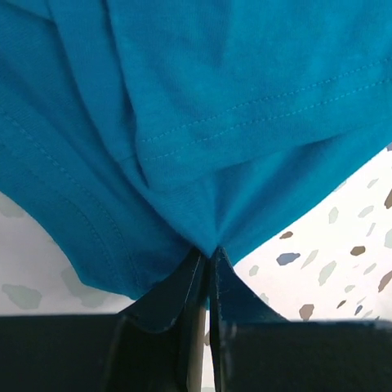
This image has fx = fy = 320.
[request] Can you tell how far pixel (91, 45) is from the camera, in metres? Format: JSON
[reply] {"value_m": 0.102}
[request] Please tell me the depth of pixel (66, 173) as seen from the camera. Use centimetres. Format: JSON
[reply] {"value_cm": 11.6}
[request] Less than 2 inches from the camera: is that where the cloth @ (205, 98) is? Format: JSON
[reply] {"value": false}
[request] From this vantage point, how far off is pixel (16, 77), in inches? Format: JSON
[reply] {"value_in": 4.0}
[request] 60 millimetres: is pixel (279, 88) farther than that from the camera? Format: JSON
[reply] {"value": true}
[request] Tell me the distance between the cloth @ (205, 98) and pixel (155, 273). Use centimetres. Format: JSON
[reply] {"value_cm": 7.7}
